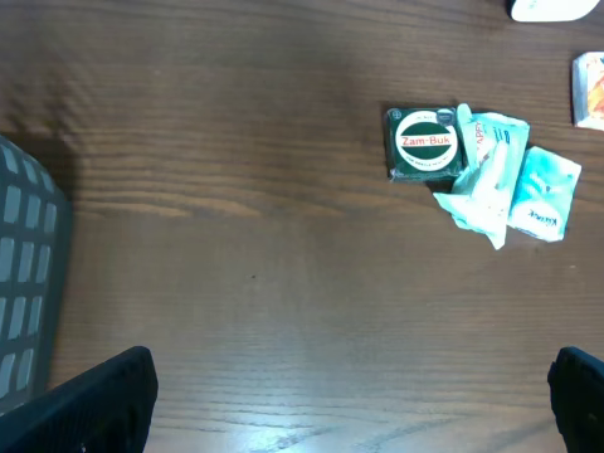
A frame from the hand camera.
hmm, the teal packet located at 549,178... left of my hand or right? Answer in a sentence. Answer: Pretty sure it's right.
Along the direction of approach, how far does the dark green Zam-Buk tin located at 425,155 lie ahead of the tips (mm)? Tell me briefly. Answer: 281 millimeters forward.
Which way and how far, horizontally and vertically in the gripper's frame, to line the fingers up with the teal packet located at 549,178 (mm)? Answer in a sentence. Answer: Go 179 millimeters right and 48 millimeters down.
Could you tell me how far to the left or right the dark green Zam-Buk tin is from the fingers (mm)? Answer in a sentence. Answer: That's 68 millimeters right.
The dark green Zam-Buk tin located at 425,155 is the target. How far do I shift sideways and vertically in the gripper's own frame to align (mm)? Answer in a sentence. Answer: Move 68 millimeters right and 29 millimeters down.
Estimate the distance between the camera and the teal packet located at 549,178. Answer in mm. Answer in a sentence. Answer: That's 363 millimeters.
